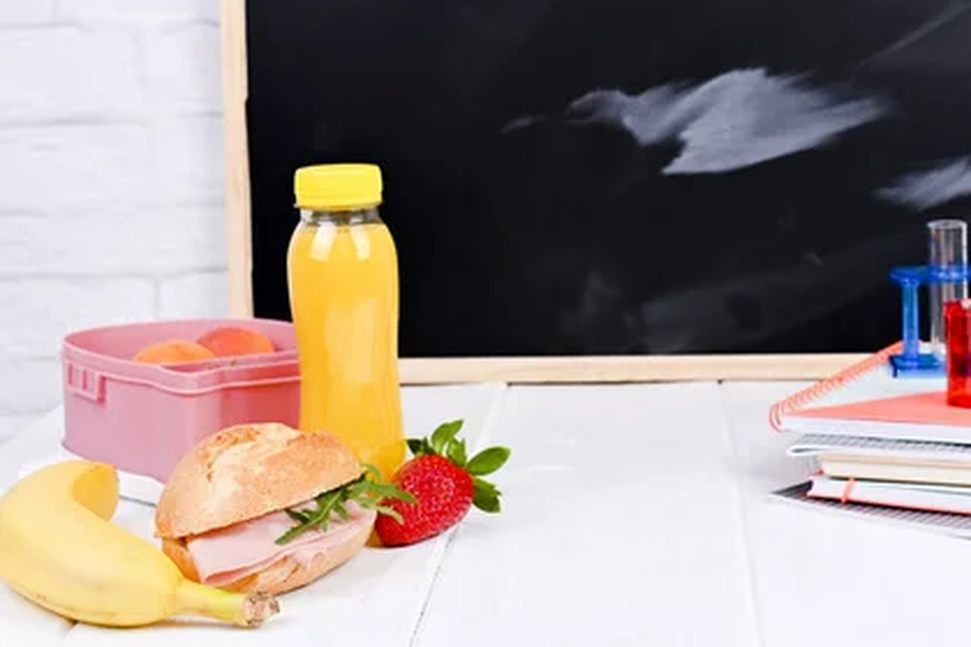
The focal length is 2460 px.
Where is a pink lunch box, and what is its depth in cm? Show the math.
Pixel: (169, 393)
Edge pixels: (63, 410), (297, 373)
Apparent span = √((297 - 63)² + (410 - 373)²) = 237 px
Real span ≈ 11.4 cm
Distance from the camera = focal length · real span / apparent span = 2460 · 11.4 / 237 = 118.3 cm
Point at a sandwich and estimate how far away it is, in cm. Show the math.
Pixel: (267, 509)
Edge pixels: (156, 525), (394, 491)
Apparent span = √((394 - 156)² + (525 - 491)²) = 240 px
Real span ≈ 10.2 cm
Distance from the camera = focal length · real span / apparent span = 2460 · 10.2 / 240 = 104.5 cm
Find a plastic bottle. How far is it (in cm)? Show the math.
Pixel: (347, 313)
Edge pixels: (331, 165), (364, 463)
Apparent span = √((364 - 331)² + (463 - 165)²) = 300 px
Real span ≈ 14.0 cm
Distance from the camera = focal length · real span / apparent span = 2460 · 14.0 / 300 = 114.8 cm
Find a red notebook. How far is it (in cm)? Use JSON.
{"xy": [955, 424], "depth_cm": 114.9}
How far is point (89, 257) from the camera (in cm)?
149.3
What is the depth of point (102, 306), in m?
1.495
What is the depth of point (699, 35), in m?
1.477
